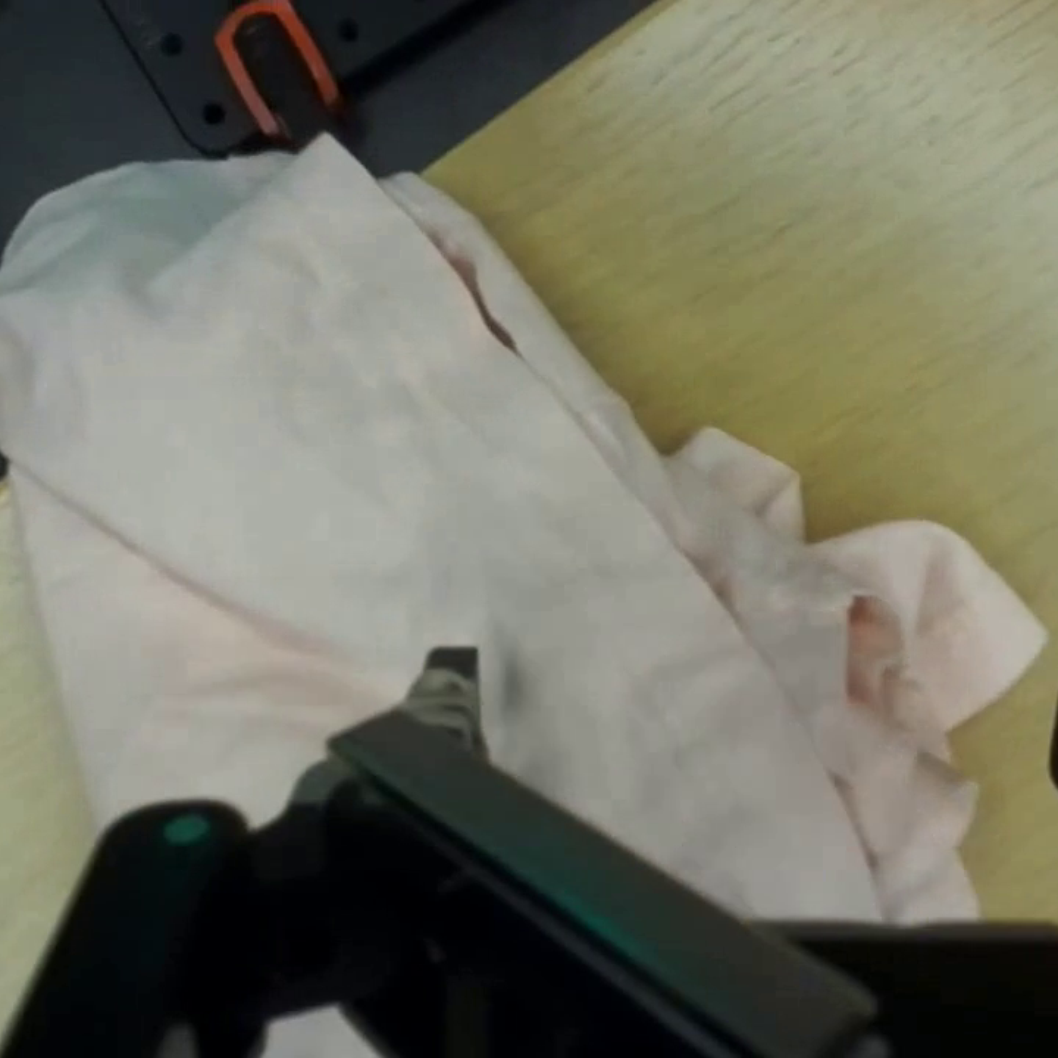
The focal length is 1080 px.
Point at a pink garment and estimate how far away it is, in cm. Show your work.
Location: (338, 475)
Edge pixels: (1, 447), (1015, 596)
Apparent size = sqrt((1015 - 1)^2 + (596 - 447)^2) = 1025 px
True size: about 20.3 cm
Depth = focal length * true size / apparent size = 1080 * 20.3 / 1025 = 21.4 cm
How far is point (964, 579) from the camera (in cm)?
21.2
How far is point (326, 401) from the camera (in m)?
0.198
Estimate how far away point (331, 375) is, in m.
0.199
